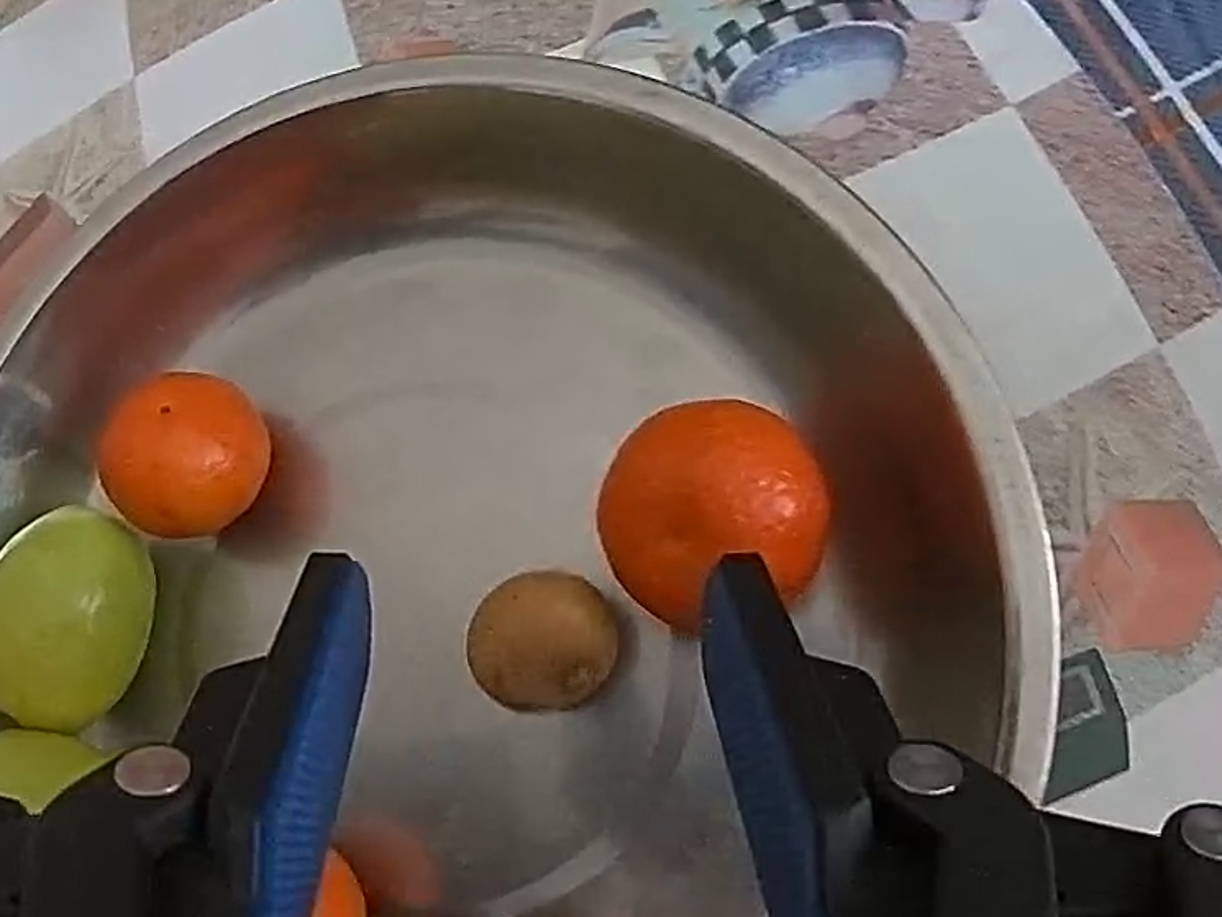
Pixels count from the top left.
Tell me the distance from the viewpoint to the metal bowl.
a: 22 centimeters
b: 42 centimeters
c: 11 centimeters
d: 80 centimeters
a
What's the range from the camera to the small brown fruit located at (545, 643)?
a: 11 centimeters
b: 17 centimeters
b
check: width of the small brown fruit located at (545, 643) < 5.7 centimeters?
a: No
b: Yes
b
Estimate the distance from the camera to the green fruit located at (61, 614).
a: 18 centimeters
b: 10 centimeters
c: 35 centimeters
a
